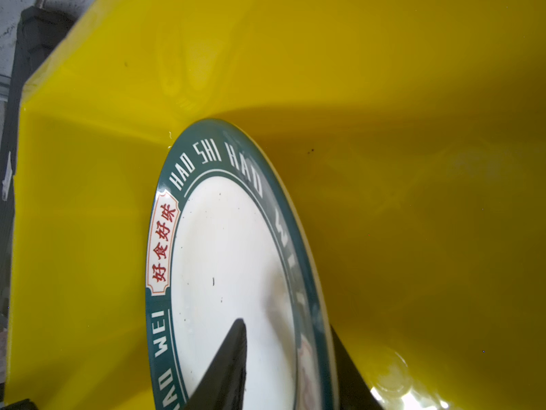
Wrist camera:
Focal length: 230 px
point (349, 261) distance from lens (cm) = 11.1
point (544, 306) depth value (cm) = 7.3
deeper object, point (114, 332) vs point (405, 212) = point (114, 332)
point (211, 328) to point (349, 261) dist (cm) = 10.6
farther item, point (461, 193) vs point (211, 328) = point (211, 328)
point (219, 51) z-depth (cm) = 7.1
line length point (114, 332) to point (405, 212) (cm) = 23.6
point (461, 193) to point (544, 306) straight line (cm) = 4.1
